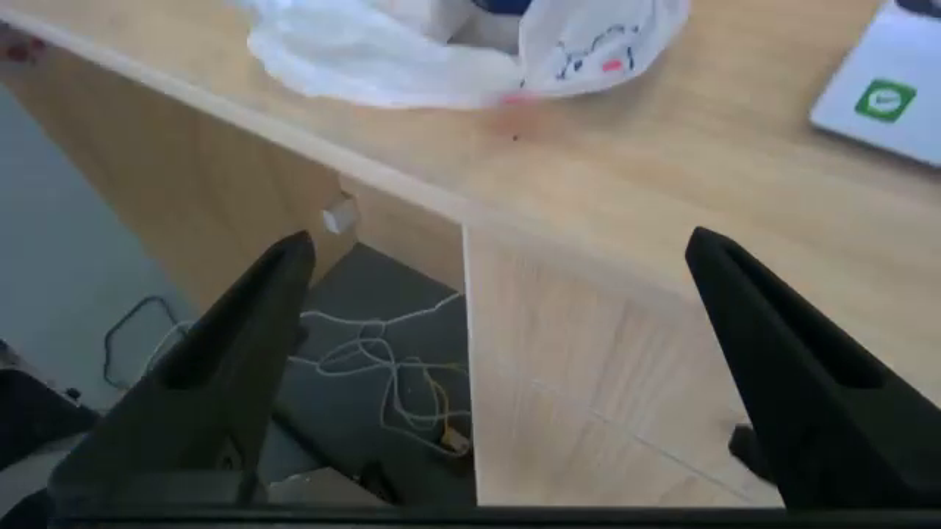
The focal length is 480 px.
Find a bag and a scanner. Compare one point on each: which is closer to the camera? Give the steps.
Bag: pixel (440, 53), depth ≈ 25.0 cm
Scanner: pixel (890, 96), depth ≈ 22.2 cm
Depths: 22.2 < 25.0
Closer to the camera: scanner
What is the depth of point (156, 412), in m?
0.069
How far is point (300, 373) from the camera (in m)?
1.246
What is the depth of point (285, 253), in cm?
11.1
